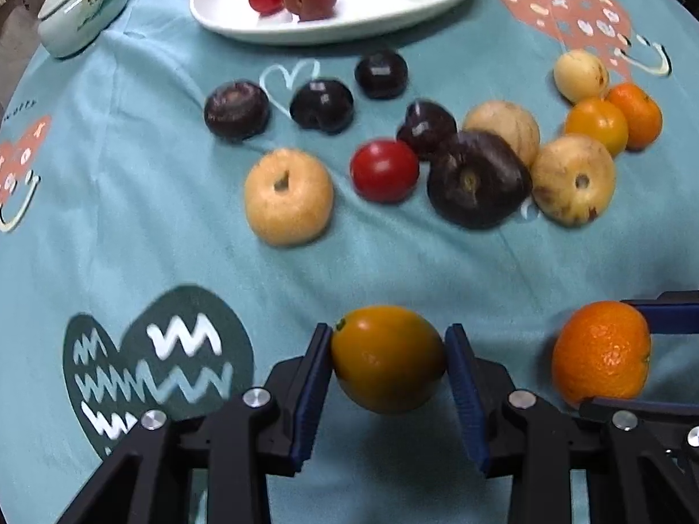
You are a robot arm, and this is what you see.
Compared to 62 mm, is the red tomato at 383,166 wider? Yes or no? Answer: No
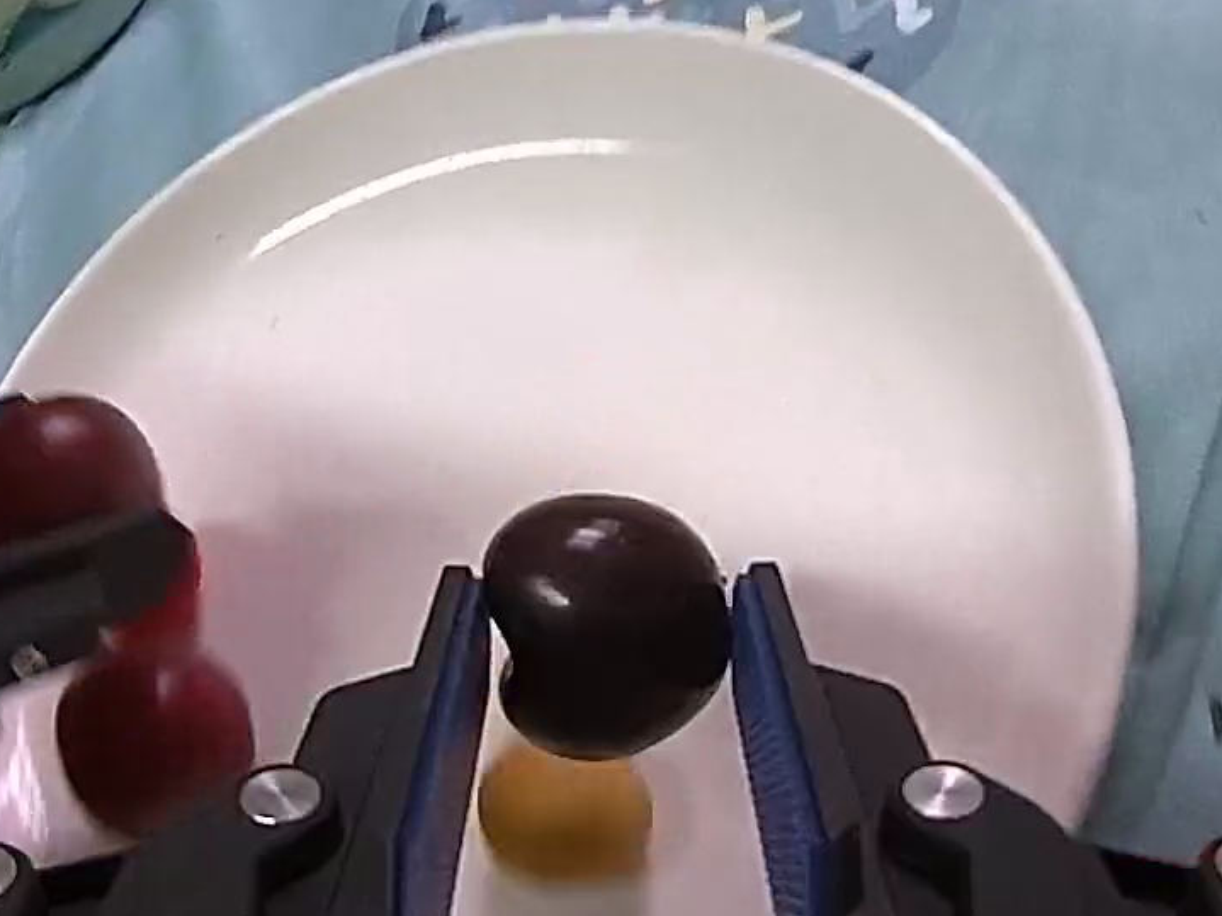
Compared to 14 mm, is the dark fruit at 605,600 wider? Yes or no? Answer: Yes
